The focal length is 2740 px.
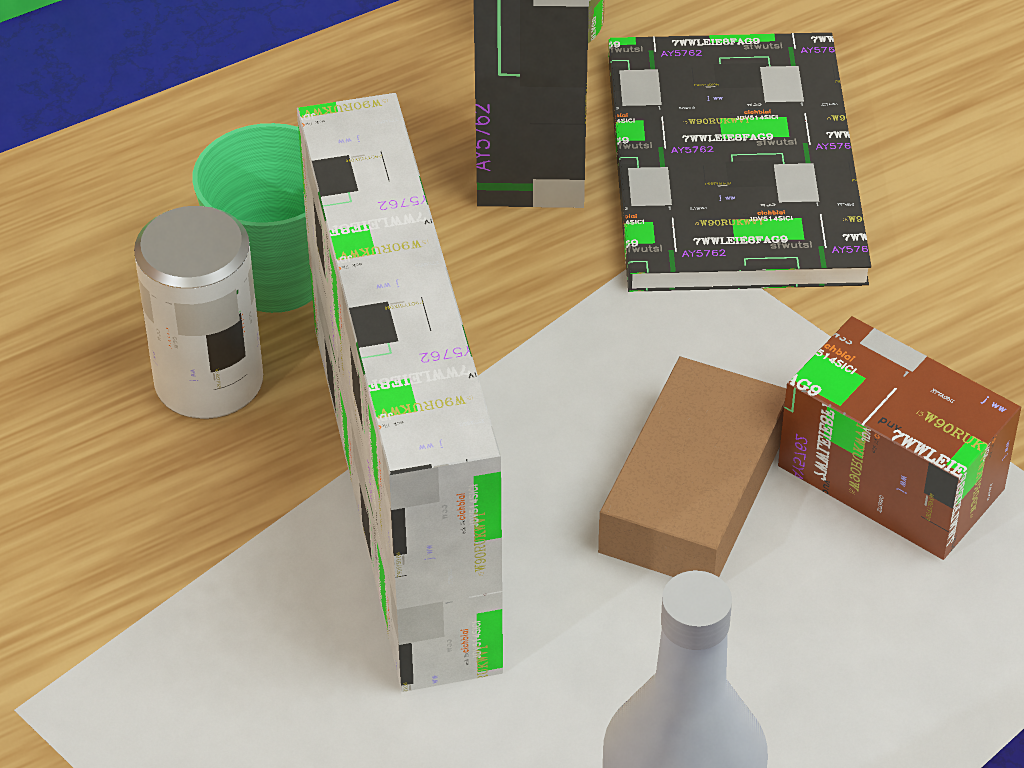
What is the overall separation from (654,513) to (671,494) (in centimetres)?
1.7

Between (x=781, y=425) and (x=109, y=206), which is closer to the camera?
(x=781, y=425)

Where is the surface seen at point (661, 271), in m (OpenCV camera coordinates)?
(0.093, -0.070, 1.701)

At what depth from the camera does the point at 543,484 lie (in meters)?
1.609

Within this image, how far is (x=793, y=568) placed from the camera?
156.7cm

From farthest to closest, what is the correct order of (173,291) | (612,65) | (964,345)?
(612,65), (964,345), (173,291)

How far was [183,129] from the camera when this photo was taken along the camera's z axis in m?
1.813

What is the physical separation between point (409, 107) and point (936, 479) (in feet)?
1.604

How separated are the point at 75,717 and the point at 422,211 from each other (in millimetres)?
336

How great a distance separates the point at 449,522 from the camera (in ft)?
4.620

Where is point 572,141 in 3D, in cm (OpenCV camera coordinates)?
(3.8, -15.2, 171.8)

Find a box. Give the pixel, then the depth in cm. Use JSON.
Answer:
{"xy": [897, 436], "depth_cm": 153.4}

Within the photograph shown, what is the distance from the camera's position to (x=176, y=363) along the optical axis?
1605 mm

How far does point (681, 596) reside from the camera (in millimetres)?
1176

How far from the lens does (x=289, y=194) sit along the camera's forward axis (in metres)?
1.715

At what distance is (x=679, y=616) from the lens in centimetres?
116.9

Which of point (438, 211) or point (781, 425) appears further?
point (438, 211)

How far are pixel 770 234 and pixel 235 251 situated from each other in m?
0.357
